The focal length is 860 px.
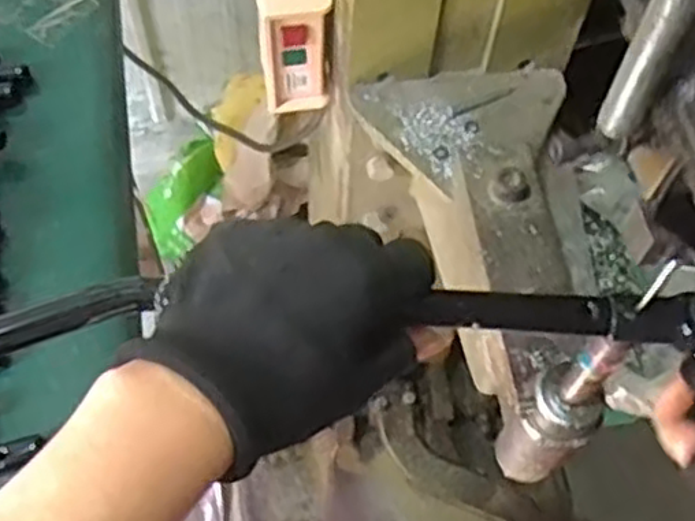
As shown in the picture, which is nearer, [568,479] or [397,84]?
[397,84]

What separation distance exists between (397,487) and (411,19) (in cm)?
78.3

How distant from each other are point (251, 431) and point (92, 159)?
0.39 m

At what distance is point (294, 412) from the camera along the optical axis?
0.30 metres

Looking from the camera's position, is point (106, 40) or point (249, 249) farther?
point (106, 40)

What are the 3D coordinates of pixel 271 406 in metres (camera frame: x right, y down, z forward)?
(-0.026, 0.050, 0.298)

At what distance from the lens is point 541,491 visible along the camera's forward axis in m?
1.15

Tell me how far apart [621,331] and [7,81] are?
0.48 m

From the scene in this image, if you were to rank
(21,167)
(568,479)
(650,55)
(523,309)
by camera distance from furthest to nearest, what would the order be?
(568,479) → (21,167) → (523,309) → (650,55)

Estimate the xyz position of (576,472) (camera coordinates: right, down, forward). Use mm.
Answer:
(336, 310, 1288)

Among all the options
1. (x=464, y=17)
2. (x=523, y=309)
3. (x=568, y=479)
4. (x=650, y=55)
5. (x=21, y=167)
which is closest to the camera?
(x=650, y=55)

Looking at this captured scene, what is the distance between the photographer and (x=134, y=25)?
130.9 centimetres

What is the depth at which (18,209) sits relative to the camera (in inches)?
23.65

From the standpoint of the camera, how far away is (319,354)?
0.30 m

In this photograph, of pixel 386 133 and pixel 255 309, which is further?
pixel 386 133

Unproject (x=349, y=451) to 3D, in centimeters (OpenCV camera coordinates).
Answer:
(0.2, 26.1, 119.0)

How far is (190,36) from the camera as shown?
4.475 ft

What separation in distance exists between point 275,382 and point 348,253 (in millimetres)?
54

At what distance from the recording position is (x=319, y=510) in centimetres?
117.4

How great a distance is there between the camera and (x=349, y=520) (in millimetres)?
1172

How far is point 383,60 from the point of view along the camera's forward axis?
0.58m

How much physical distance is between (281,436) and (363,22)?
1.048ft
